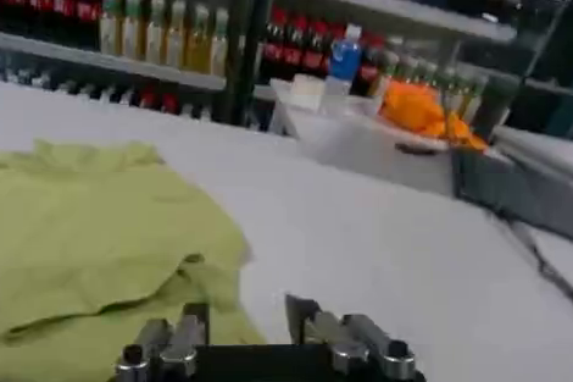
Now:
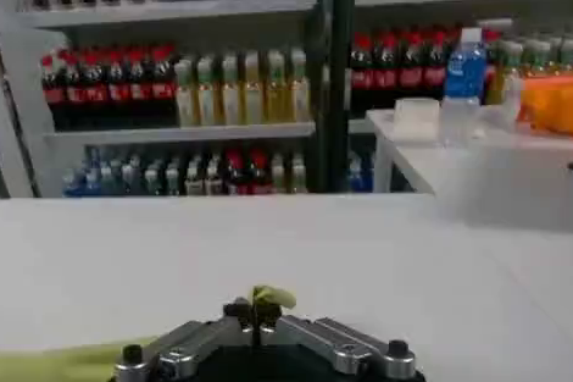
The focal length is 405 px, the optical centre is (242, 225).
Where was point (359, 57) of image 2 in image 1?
[273, 31]
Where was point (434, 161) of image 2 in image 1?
[309, 123]
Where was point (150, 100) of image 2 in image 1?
[73, 17]
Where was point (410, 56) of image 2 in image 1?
[314, 42]
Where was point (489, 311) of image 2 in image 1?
[309, 203]
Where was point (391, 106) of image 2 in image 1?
[291, 79]
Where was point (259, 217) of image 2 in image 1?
[165, 128]
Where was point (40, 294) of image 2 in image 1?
out of view
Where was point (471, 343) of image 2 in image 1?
[292, 214]
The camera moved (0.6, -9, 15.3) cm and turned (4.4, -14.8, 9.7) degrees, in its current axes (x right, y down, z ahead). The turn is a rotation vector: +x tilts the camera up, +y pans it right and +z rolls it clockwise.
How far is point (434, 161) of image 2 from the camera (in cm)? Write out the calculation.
Same point in image 1: (309, 123)
Lens distortion: small
With the camera's turn undone = (309, 123) rotated by (-4.4, 14.8, -9.7) degrees = (404, 130)
Parallax in y = 130 - 161 = -31 px
Pixels from centre = 130 - 225 = -95 px
Depth = (focal length * move down - pixels from centre * move ahead) / parallax = (405 * (-9) - (-95) * 15.3) / (-31) = (-3645 - (-1453.5)) / (-31) = -2191.5 / (-31) = 70.7 cm
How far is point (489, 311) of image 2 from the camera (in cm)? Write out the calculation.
Same point in image 1: (309, 203)
Lens distortion: small
With the camera's turn undone = (309, 203) rotated by (-4.4, 14.8, -9.7) degrees = (421, 212)
Parallax in y = 212 - 311 = -99 px
Pixels from centre = 212 - 225 = -13 px
Depth = (focal length * move down - pixels from centre * move ahead) / parallax = (405 * (-9) - (-13) * 15.3) / (-99) = (-3645 - (-198.9)) / (-99) = -3446.1 / (-99) = 34.8 cm
